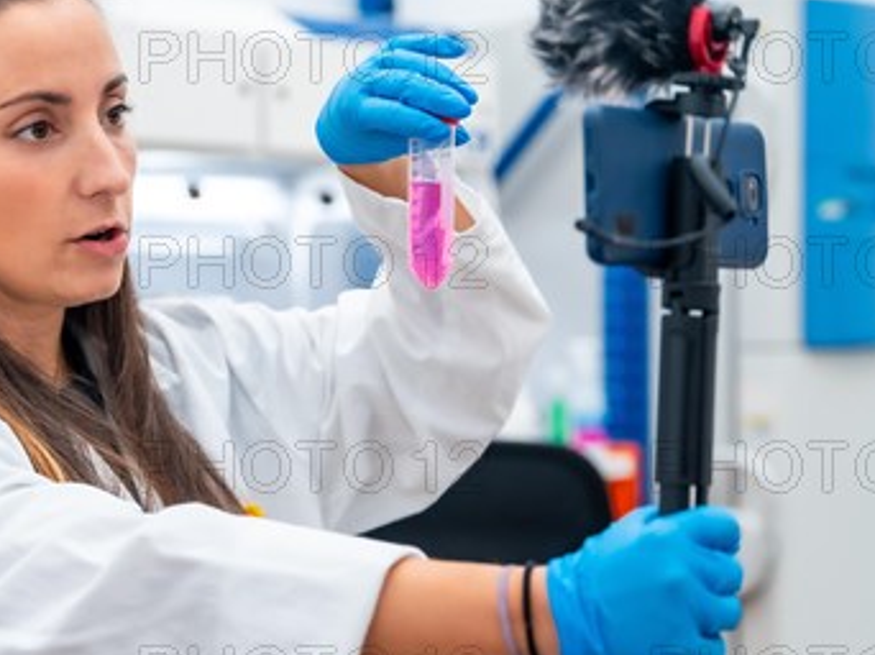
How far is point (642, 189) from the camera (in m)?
0.990
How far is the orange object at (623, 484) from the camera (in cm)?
279.3
